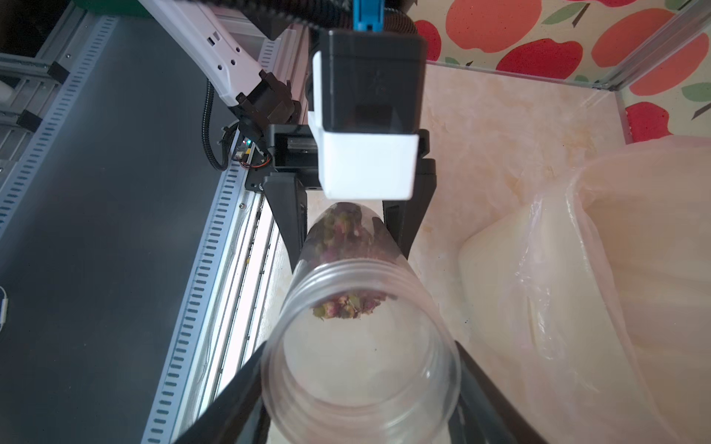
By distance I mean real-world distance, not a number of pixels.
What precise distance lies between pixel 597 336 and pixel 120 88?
0.84 m

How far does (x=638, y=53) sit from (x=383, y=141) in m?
0.83

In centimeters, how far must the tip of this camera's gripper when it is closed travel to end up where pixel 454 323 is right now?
38.9

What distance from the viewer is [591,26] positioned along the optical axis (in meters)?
0.52

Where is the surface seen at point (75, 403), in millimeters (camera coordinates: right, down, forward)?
(-420, 264, 371)

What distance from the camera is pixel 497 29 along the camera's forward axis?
551mm

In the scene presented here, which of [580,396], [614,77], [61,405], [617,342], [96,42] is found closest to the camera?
[617,342]

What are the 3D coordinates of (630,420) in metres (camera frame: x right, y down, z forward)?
(0.195, 0.138, 0.178)

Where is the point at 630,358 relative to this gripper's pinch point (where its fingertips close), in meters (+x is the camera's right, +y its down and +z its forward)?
(0.189, 0.043, 0.077)

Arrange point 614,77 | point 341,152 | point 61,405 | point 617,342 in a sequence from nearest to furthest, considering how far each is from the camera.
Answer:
point 341,152
point 617,342
point 61,405
point 614,77

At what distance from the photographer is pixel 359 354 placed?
94 mm

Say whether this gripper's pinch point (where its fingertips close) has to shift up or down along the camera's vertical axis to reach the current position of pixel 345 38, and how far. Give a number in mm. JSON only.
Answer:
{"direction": "up", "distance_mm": 97}

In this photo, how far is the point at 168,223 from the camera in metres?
0.45

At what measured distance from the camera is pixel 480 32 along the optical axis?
562 millimetres

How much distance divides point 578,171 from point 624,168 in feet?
0.15

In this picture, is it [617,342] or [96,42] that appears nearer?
[617,342]

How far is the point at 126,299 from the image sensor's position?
41.4 cm

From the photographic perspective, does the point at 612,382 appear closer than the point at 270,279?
Yes

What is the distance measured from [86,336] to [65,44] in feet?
1.96

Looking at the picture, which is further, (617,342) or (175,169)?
(175,169)

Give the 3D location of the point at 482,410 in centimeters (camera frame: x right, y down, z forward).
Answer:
(3.3, 4.9, 6.6)

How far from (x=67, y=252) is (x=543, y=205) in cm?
70.8

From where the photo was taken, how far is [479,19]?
536mm

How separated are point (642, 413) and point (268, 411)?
251 mm

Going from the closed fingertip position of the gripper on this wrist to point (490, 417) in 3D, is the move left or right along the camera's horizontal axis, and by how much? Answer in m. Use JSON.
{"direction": "right", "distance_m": 0.033}

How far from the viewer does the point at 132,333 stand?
1.313ft

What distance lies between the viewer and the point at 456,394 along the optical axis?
0.08 m
